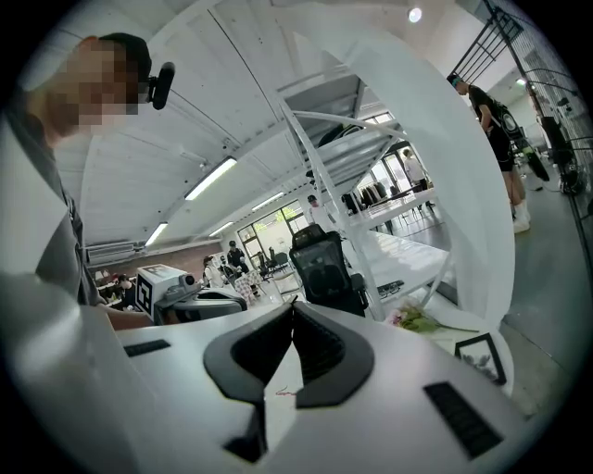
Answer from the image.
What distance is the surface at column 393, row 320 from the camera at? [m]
Close to 0.371 m.
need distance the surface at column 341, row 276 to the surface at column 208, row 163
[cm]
Roughly 229.5 cm in a straight line.
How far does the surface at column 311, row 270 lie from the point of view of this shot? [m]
Estimated at 1.295 m.
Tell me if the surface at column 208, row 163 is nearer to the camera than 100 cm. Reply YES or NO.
NO
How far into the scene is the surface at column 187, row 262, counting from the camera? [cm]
It's 394.7 cm away.
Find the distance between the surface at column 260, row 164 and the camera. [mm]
Approximately 2978 mm.
